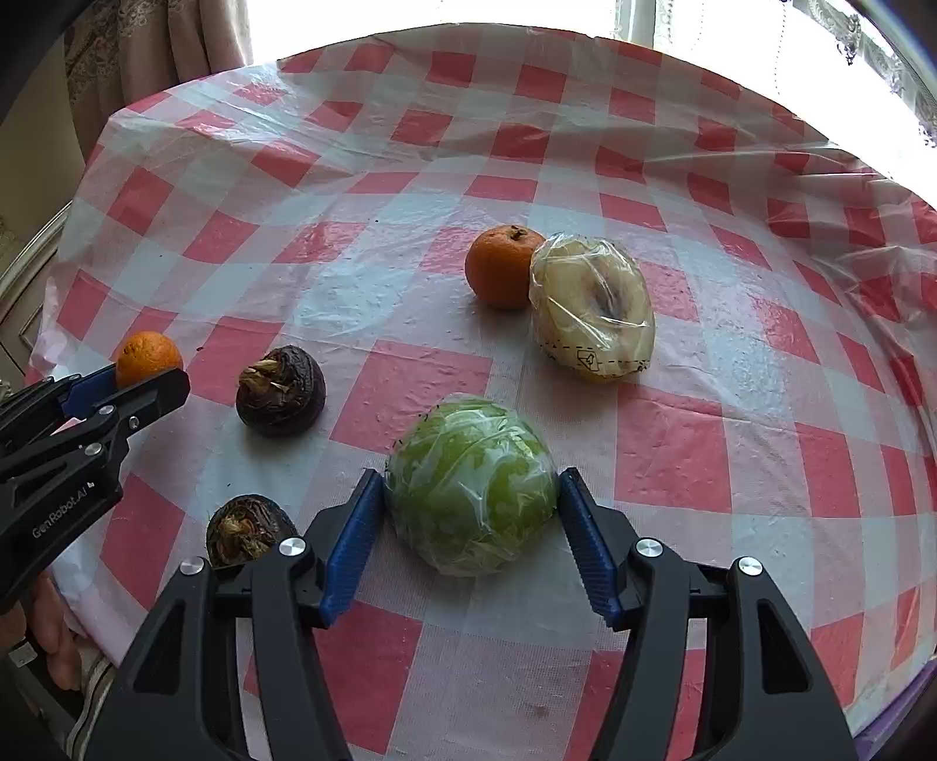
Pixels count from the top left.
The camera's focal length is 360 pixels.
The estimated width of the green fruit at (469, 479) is 5cm.
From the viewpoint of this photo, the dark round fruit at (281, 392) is 13cm away.
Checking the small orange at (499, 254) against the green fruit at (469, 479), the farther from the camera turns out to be the small orange.
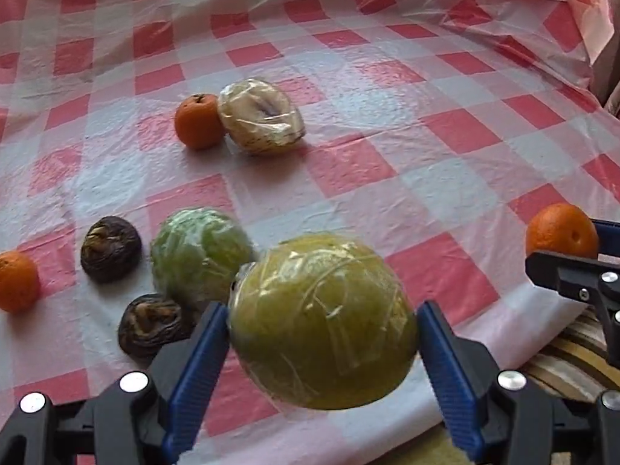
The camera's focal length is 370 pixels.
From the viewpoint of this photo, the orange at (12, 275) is 16cm away.
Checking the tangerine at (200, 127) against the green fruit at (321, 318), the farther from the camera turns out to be the tangerine.
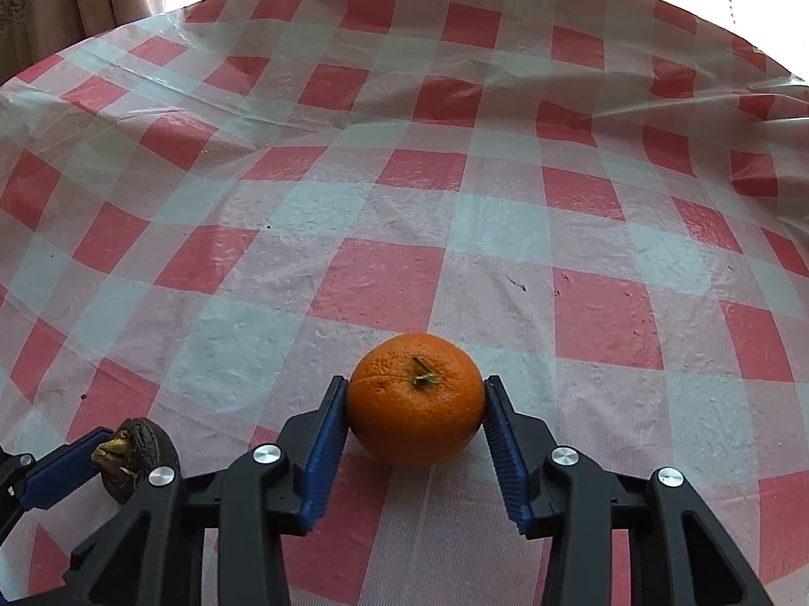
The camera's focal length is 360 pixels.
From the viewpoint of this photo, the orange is 10cm away.
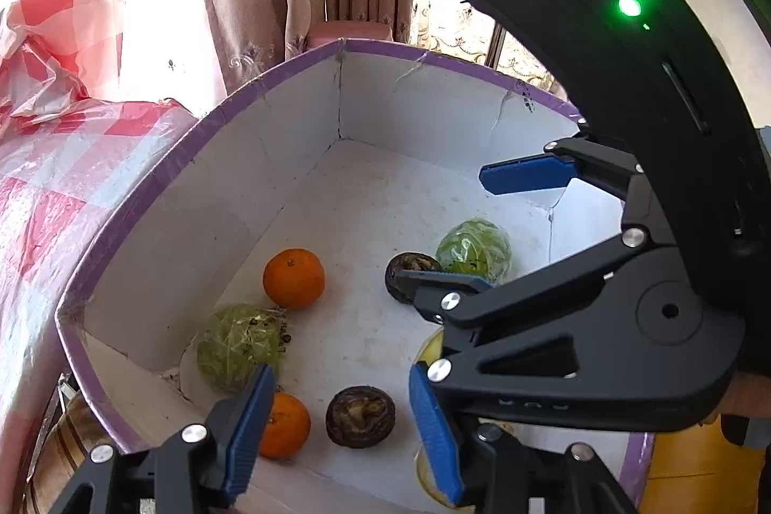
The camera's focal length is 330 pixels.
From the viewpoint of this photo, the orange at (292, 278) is 21cm away.
